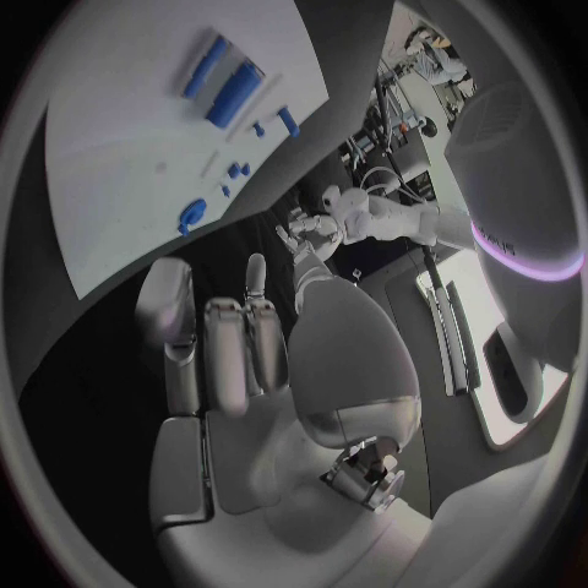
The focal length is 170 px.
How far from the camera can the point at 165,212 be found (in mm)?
206

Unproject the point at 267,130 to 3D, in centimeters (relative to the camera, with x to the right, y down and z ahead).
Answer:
(-3.9, -22.6, 23.0)

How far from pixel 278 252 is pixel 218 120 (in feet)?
4.221

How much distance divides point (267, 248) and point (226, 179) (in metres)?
0.983

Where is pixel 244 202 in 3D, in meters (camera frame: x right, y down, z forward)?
(-0.152, -0.242, 0.503)

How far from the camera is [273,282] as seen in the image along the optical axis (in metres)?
1.173

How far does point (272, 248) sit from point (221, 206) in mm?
961

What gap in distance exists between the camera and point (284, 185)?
66.0 cm

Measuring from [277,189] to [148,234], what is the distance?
0.540 meters

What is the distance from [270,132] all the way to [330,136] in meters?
0.348

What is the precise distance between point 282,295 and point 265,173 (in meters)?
0.846

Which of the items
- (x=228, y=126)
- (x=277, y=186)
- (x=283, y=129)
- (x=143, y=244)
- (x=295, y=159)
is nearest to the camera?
(x=228, y=126)

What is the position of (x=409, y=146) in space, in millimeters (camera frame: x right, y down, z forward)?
(1125, -1110, 1069)

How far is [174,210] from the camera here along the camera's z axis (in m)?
0.223

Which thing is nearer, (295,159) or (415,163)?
(295,159)

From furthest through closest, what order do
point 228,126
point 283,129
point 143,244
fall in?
point 283,129 > point 143,244 > point 228,126

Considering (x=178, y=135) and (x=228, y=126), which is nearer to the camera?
(x=178, y=135)

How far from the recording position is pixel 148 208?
161 mm

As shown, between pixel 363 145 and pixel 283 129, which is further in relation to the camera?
pixel 363 145

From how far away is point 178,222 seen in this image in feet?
0.878

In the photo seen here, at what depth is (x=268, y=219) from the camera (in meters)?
1.430

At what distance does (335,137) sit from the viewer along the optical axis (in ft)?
1.640

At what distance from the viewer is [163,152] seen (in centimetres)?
11.8
